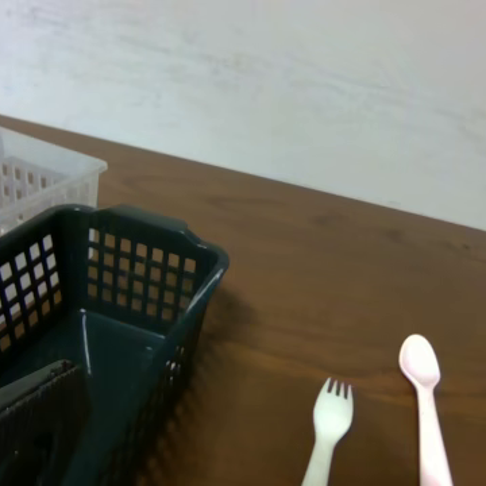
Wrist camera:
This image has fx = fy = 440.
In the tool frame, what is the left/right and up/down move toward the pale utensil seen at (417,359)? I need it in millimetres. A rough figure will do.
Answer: right: 102 mm, down: 161 mm
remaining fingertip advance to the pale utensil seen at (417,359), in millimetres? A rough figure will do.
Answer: around 209 mm
